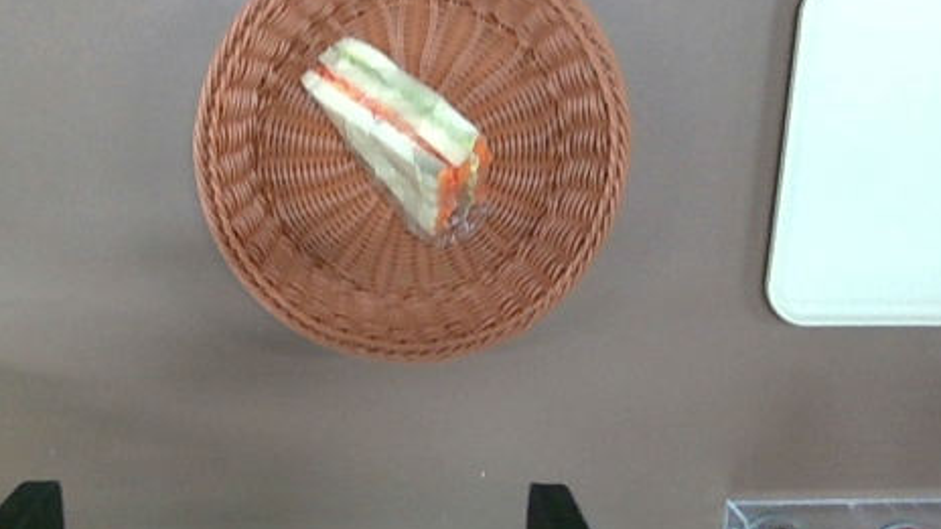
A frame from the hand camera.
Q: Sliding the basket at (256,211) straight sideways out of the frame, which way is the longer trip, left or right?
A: right
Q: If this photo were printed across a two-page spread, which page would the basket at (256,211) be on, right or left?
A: left
